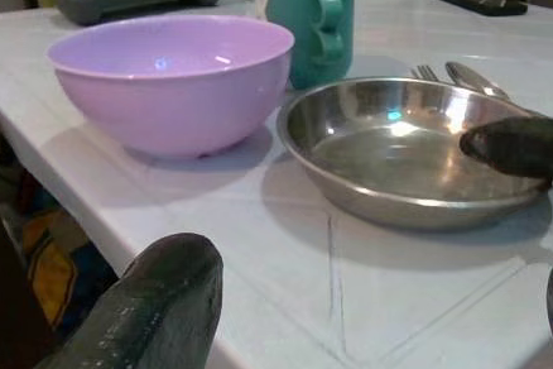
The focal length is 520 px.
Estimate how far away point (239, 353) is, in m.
0.20
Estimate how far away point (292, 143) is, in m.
0.27
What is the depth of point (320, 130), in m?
0.33
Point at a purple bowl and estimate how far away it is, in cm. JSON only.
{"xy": [176, 85], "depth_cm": 25.9}
